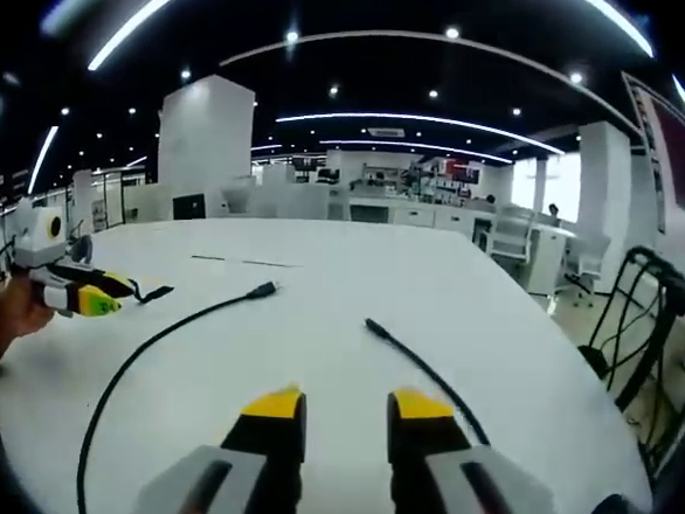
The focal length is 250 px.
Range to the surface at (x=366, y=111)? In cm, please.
About 444.7 cm.
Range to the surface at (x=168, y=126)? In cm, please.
About 241.0 cm.
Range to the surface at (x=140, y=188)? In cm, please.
About 241.0 cm.
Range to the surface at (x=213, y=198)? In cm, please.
About 270.4 cm.
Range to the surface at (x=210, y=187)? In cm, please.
About 264.7 cm.
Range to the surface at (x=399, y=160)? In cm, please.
About 548.2 cm.
